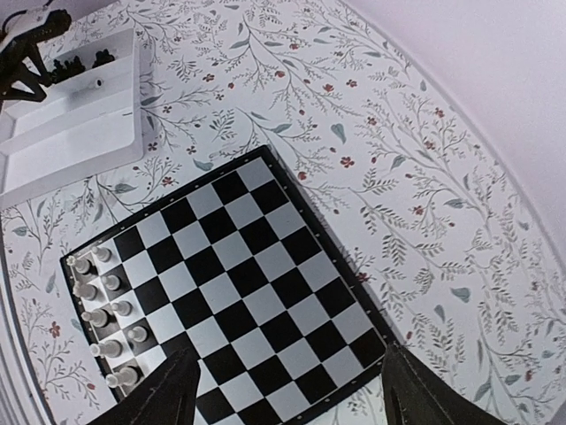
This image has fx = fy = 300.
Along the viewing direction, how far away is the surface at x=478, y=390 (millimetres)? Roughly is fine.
I'd say 267 millimetres.
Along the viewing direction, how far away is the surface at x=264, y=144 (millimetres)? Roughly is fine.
I'd say 349 millimetres.
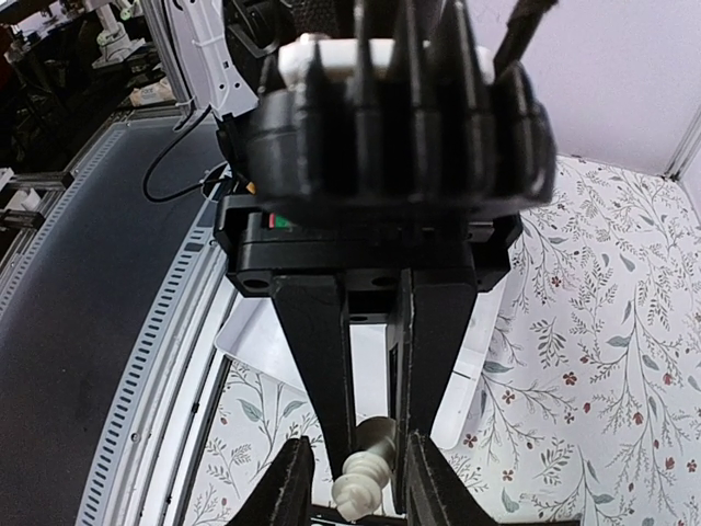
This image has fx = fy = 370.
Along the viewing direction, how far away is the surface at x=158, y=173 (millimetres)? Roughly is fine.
I'd say 597 millimetres.
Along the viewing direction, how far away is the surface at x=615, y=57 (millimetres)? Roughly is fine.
I'd say 442 millimetres.
